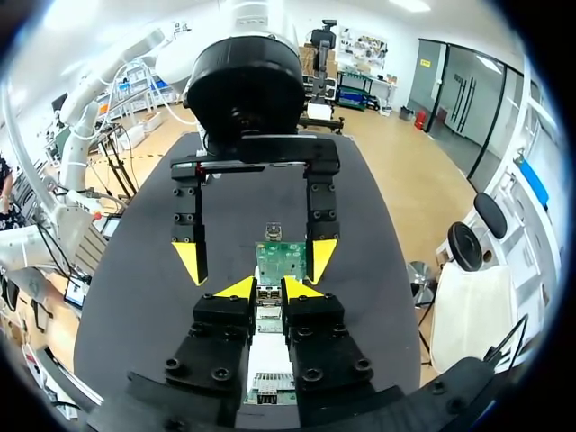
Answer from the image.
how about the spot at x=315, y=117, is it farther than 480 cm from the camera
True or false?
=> False.
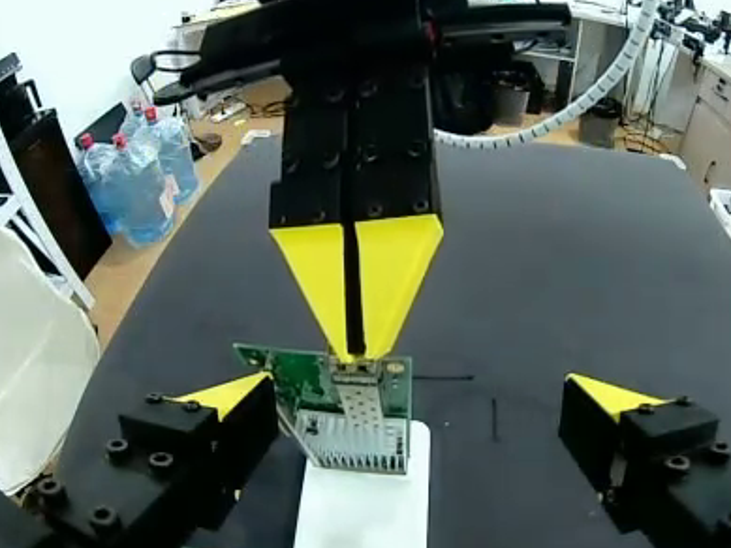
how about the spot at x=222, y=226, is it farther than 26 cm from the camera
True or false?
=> True.
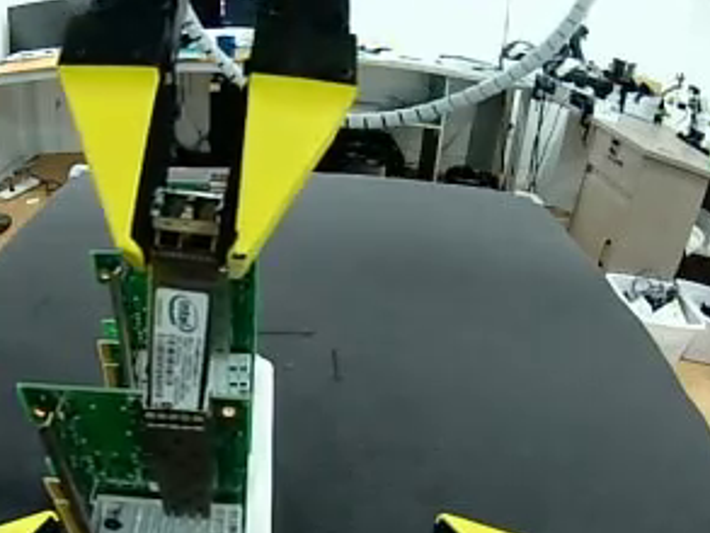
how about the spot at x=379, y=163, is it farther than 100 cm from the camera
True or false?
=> True.
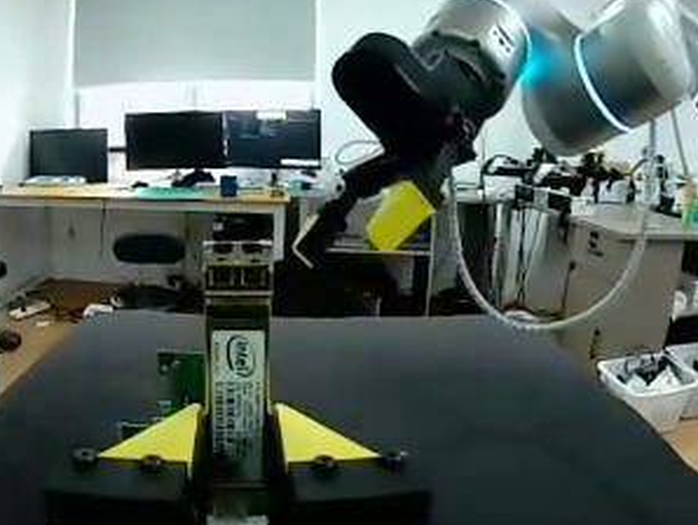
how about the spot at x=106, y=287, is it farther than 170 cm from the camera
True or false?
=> True.
